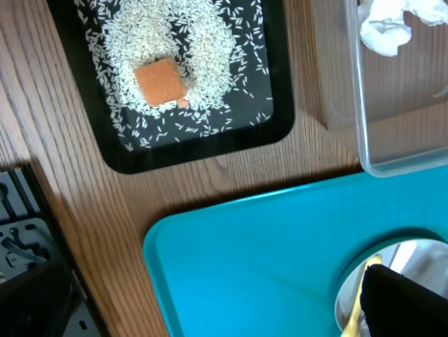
> Tell me how wide the orange cube at pixel <159, 79> is.
Around 37 mm.
> So how far away from us is the orange cube at pixel <159, 79> in this picture?
Around 281 mm.
> depth of the teal serving tray at pixel <250, 256>
Around 393 mm.
